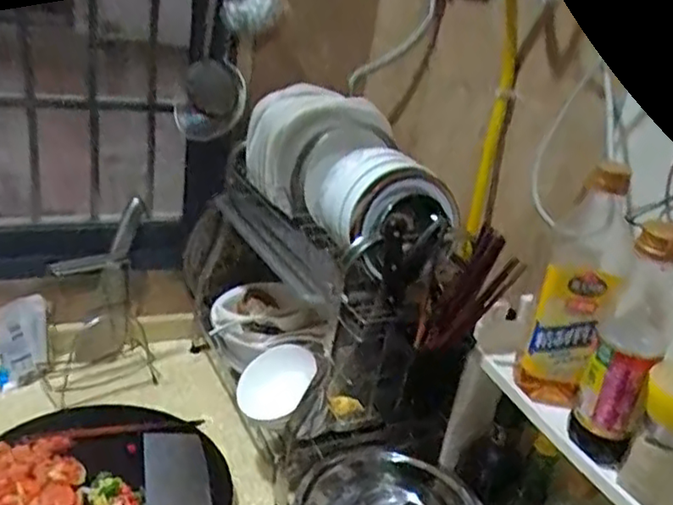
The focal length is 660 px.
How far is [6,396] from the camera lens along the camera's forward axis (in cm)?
100.5

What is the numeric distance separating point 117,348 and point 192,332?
0.491ft

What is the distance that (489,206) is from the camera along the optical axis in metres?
0.85

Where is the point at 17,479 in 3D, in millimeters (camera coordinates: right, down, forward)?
(-387, 275, 798)

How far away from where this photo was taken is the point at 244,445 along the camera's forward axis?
1.00 m

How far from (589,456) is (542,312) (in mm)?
141

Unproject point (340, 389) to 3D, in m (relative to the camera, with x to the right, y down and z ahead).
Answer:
(0.005, 0.170, 0.815)

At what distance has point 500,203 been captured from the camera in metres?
0.84

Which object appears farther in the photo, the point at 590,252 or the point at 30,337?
the point at 30,337

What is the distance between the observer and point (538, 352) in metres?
0.67

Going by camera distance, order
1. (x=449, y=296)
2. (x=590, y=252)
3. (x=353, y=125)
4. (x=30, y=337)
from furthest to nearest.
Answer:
(x=30, y=337) > (x=353, y=125) > (x=449, y=296) > (x=590, y=252)

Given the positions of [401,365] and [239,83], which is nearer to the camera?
[401,365]

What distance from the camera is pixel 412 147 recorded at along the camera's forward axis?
100.5cm

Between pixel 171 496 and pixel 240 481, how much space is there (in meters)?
0.14

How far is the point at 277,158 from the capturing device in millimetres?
908

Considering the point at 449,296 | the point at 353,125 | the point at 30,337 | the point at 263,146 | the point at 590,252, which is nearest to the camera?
the point at 590,252

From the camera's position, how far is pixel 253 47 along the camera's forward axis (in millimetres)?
955

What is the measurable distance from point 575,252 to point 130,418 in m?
0.66

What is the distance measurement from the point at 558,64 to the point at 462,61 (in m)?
0.16

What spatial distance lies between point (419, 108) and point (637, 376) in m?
0.54

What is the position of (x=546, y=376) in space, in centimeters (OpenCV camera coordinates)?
(21.6, 12.8, 67.7)

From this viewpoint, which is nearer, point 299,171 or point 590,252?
point 590,252

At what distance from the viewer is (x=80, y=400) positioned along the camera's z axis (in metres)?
1.02
